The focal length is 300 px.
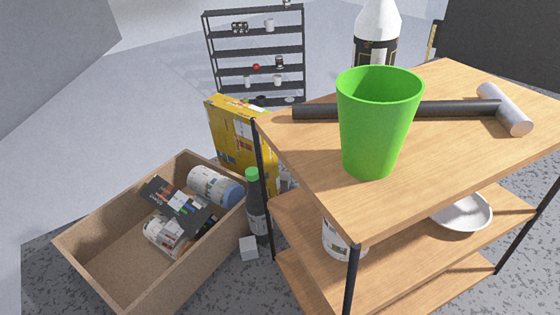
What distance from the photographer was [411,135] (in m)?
0.43

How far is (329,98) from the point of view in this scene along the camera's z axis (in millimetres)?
523

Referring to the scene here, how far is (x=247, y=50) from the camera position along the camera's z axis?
8.988ft

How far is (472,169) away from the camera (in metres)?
0.37

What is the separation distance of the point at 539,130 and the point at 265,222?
21.29 inches

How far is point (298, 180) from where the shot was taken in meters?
0.39

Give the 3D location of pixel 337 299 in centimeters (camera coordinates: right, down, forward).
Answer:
(8.5, 21.2, 45.4)

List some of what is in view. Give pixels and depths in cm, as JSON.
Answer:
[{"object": "hammer", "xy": [444, 109], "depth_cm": 43.7}, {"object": "jar", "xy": [215, 187], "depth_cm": 75.4}, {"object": "box", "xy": [179, 207], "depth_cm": 74.3}, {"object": "cube", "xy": [248, 248], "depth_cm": 73.4}]

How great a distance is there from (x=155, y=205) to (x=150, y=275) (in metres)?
0.17

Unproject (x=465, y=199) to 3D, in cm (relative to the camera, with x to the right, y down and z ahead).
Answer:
(34.7, 7.8, 57.0)

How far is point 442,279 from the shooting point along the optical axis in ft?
2.19

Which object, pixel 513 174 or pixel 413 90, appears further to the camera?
pixel 513 174

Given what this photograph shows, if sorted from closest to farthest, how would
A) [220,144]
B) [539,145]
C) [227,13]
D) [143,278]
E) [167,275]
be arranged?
[539,145] < [167,275] < [143,278] < [220,144] < [227,13]

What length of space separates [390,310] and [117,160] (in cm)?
247.2

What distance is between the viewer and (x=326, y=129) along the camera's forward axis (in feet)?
1.49

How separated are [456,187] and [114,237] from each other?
82.2cm

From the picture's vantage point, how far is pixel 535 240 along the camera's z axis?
73.9 cm

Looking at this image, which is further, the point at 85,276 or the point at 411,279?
the point at 85,276
